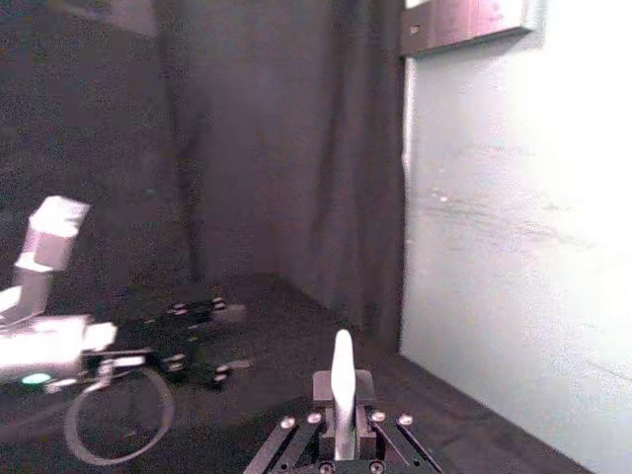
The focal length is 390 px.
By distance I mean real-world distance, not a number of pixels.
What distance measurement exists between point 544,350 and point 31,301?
75.9 centimetres

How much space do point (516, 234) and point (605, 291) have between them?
16.2 centimetres

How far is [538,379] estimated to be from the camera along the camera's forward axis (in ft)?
2.323

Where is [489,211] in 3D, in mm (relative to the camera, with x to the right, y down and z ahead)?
(332, -50, 740)

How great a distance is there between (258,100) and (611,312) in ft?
2.366

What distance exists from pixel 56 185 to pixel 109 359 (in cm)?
46.4

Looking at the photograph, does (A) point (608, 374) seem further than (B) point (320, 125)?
No

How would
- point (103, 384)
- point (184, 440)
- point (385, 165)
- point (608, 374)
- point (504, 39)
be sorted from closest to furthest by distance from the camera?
1. point (103, 384)
2. point (184, 440)
3. point (608, 374)
4. point (504, 39)
5. point (385, 165)

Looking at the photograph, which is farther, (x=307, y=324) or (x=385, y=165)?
(x=385, y=165)

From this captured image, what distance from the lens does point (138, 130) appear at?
2.333 feet

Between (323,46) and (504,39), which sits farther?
(323,46)

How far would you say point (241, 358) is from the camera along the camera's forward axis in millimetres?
559

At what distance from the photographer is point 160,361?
35.8 cm

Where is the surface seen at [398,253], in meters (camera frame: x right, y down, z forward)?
(0.191, 0.035, 0.896)

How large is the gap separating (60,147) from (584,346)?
3.094 ft

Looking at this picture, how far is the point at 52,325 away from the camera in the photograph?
1.125 feet

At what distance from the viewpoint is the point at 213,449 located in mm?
394

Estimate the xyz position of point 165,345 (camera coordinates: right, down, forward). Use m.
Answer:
(-0.144, 0.103, 0.372)

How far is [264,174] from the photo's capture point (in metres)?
0.839

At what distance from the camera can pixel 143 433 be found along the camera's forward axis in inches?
16.07

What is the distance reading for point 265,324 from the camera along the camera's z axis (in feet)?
2.172

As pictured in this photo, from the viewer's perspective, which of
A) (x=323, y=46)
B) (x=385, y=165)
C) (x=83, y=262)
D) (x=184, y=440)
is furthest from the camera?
(x=385, y=165)

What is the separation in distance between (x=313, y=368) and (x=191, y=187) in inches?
17.89
